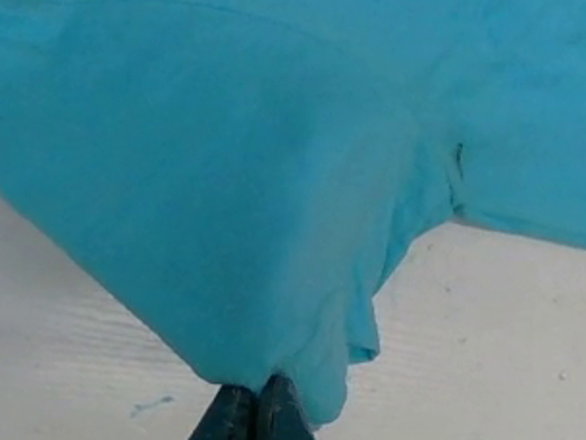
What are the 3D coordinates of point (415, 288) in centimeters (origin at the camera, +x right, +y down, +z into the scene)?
(4.9, 2.8, 30.3)

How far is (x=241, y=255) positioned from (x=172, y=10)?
0.09m

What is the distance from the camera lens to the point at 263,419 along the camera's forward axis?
0.12 metres

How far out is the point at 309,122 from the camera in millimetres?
266

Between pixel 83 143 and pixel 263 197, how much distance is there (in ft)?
0.20

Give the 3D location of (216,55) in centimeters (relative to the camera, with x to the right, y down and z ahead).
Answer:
(-2.6, -5.6, 26.1)

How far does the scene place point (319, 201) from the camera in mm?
259

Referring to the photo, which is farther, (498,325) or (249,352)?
(498,325)

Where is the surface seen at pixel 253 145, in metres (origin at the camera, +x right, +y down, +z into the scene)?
(-0.013, -0.025, 0.260)

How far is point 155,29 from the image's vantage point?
0.836 ft

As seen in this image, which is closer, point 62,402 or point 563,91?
point 62,402

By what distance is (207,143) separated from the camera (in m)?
0.26

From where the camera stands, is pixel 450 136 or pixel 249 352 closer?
pixel 249 352

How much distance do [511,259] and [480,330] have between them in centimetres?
3.3

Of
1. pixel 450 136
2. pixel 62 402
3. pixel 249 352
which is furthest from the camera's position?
pixel 450 136

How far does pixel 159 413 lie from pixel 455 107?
6.42 inches

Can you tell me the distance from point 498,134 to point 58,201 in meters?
0.17

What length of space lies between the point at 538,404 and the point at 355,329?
107mm

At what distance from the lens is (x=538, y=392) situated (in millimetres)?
329

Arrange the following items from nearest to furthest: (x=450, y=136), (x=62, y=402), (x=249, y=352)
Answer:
1. (x=249, y=352)
2. (x=62, y=402)
3. (x=450, y=136)

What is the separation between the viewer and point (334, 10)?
275mm

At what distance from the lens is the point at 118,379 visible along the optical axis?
269mm

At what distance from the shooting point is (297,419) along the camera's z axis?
0.12 meters
